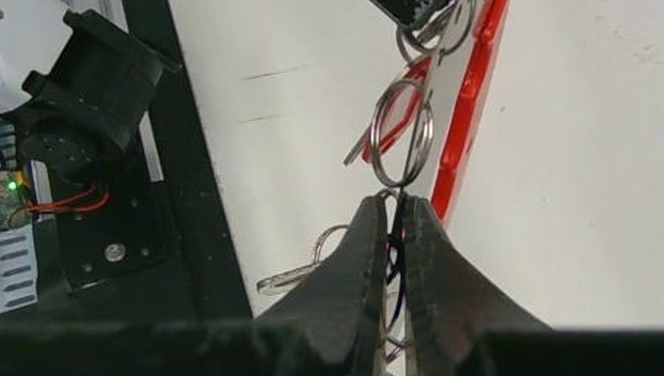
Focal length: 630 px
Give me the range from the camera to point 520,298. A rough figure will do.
21 inches
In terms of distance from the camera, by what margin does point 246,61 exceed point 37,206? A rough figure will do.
3 inches
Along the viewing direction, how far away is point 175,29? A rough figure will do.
23 inches
